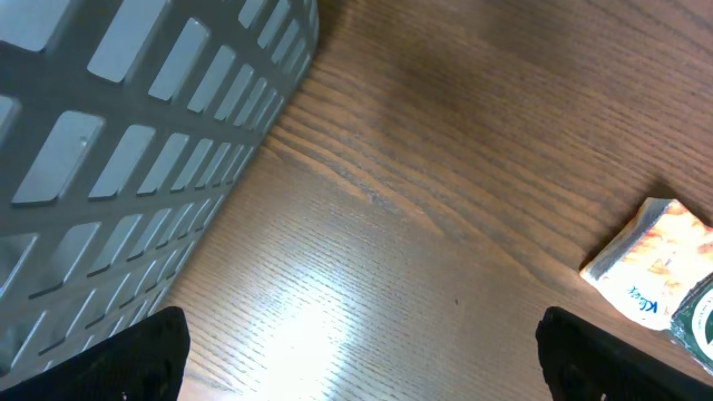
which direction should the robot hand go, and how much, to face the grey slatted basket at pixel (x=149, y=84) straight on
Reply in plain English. 0.067 m to the left and 0.055 m up to line up with the grey slatted basket at pixel (x=149, y=84).
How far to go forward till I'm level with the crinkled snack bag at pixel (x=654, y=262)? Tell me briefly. Roughly 0.120 m.
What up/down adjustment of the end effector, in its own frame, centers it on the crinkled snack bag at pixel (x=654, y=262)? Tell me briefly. It's 0.065 m down.
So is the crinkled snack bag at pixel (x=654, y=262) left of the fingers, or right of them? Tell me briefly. My answer: right.
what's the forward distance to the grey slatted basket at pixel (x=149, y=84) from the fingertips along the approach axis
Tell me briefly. 0.049 m along the approach axis.
